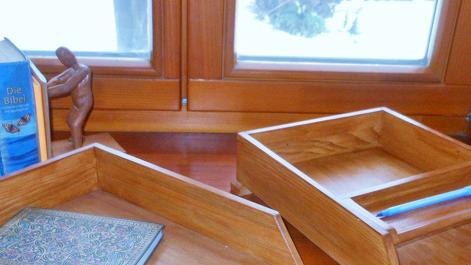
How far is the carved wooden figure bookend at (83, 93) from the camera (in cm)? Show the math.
Opposite edges: (59, 47), (98, 142)
Physical span ~ 17.4 cm
Apparent span = sqrt((98 - 59)**2 + (142 - 47)**2) = 103 px
Focal length ~ 560 px
Distance from the camera = focal length * physical span / apparent span = 560 * 17.4 / 103 = 94.6 cm
